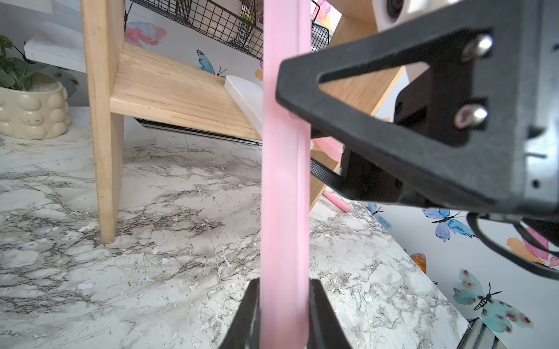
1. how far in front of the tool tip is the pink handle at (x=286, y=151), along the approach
about 1.1cm
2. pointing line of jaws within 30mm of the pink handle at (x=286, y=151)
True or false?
false
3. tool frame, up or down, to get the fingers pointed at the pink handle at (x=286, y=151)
up
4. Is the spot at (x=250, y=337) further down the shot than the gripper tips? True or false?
true
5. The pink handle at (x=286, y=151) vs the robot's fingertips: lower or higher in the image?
higher
